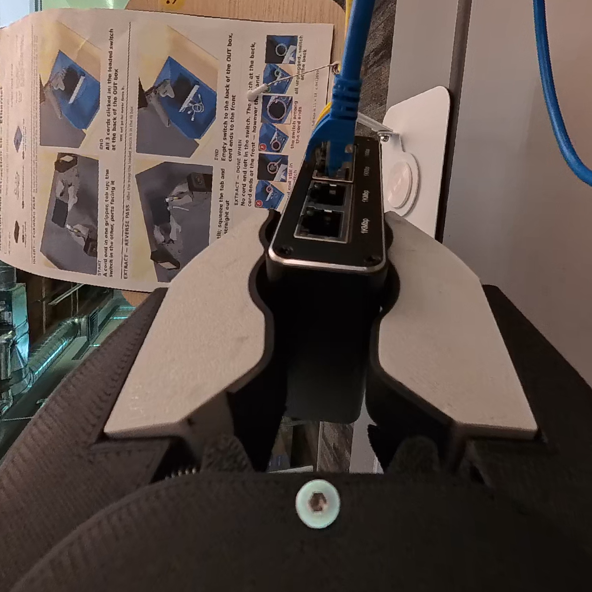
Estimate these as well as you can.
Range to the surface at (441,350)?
7.6 cm

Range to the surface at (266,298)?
9.6 cm

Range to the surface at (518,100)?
28.7 cm

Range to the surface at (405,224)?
11.2 cm

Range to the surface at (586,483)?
5.6 cm

